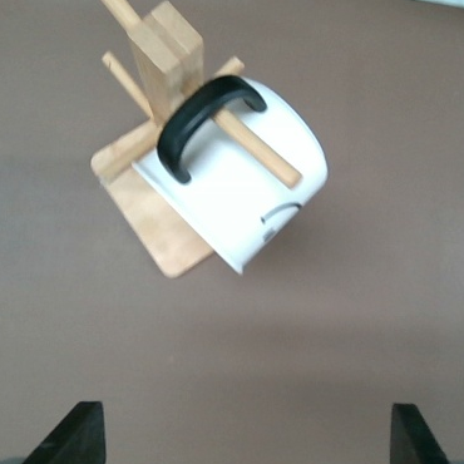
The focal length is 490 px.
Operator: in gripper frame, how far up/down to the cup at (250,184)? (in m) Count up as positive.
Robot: 0.086
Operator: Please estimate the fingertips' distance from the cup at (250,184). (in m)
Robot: 0.143
